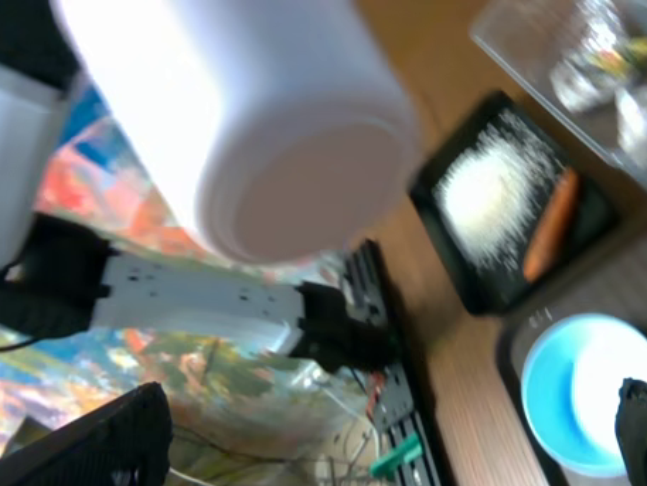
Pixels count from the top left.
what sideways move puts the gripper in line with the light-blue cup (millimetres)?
Right: 147 millimeters
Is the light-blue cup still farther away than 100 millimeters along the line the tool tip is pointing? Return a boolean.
True
